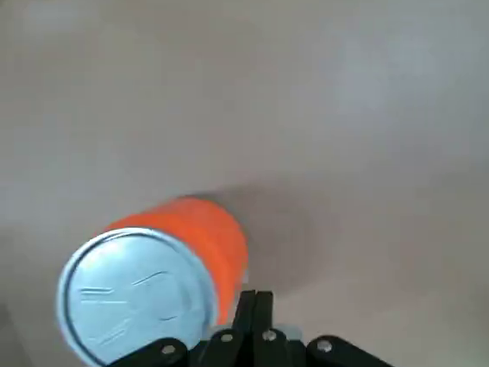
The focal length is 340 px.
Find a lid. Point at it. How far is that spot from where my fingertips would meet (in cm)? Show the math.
Where the fingertips would meet: pixel (258, 305), depth ~ 15.6 cm
Lid: pixel (134, 287), depth ~ 32.3 cm
Forward = object depth - fingertip depth = 32.3 - 15.6 = 16.7 cm
Right of the fingertips ~ -13.0 cm
Down from the fingertips ~ 4.3 cm
Total distance = sqrt(forward**2 + right**2 + down**2) = sqrt(16.7**2 + (-13.0)**2 + 4.3**2) = 21.6 cm
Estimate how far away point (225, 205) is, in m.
0.537
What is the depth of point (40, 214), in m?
0.551
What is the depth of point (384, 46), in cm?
50.9
